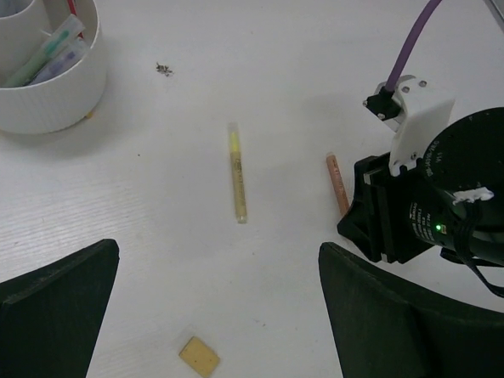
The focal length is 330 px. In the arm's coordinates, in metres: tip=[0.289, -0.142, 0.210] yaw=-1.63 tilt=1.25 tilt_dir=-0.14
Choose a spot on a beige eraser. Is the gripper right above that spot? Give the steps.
Beige eraser: at (196, 354)
Where the gripper would land: (175, 293)
Gap right in the image ~ 0.022 m
Gap up in the image ~ -0.055 m
Image right, in the arm's axes = (cos(yaw), sin(yaw)) = (cos(-1.63), sin(-1.63)) = (-0.059, -0.998)
Image up, in the arm's axes = (-sin(yaw), cos(yaw)) = (0.998, -0.059)
Move = gap right * image right + gap up * image up = 0.022 * (-0.059, -0.998) + (-0.055) * (0.998, -0.059) = (-0.056, -0.019) m
Target = tip + move = (0.289, -0.142) + (-0.056, -0.019) = (0.233, -0.161) m
Length of the move = sqrt((-0.056)**2 + (-0.019)**2) = 0.059 m
Lined up (within 0.02 m)? 0.059 >= 0.02, so no
